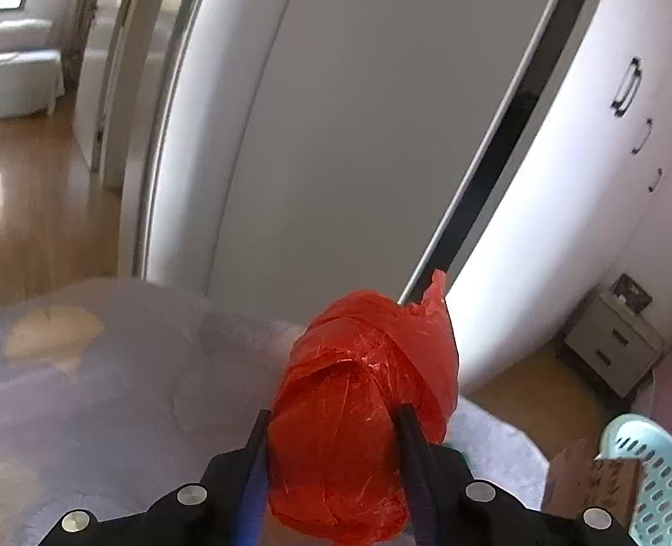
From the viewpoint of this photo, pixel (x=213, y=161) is 0.84 metres away.
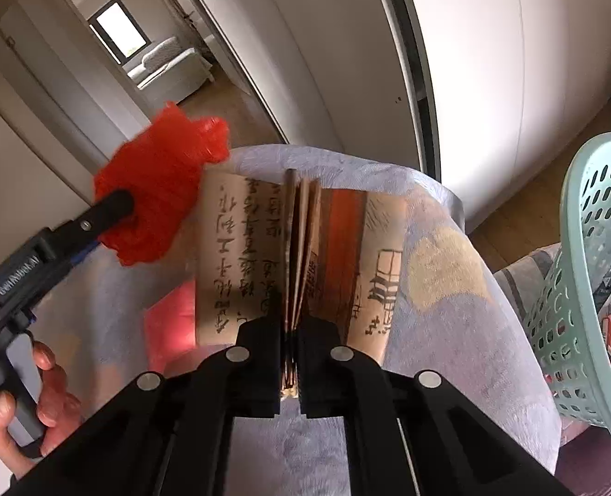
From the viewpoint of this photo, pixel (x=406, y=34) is 0.30 metres away.
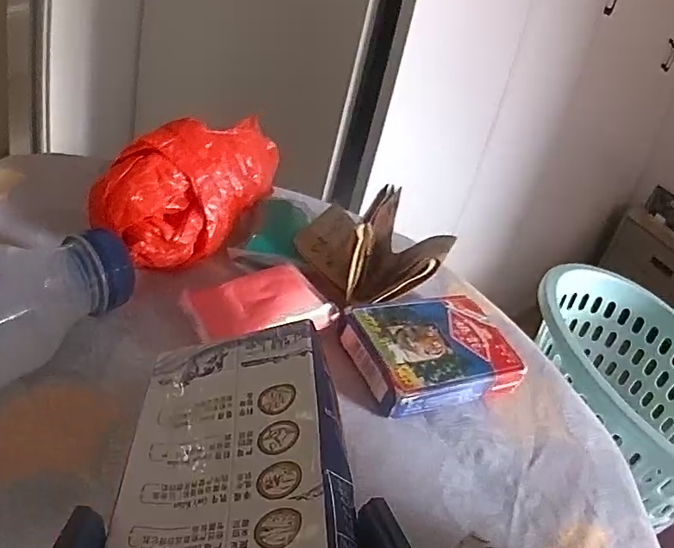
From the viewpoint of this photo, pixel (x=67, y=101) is 0.88 metres away.
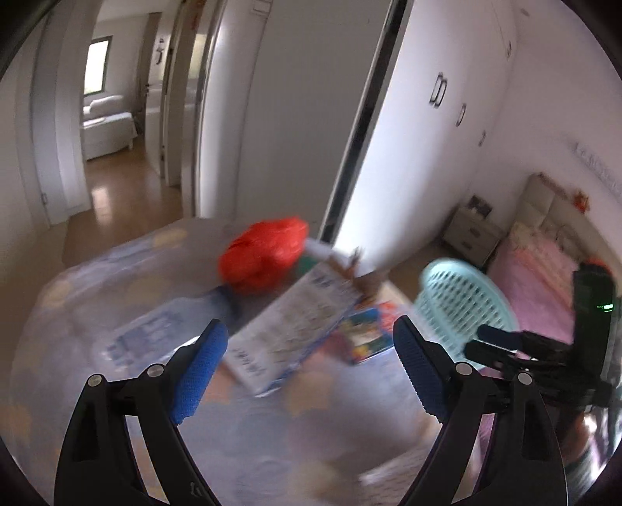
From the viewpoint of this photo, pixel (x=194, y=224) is 0.32 metres away.
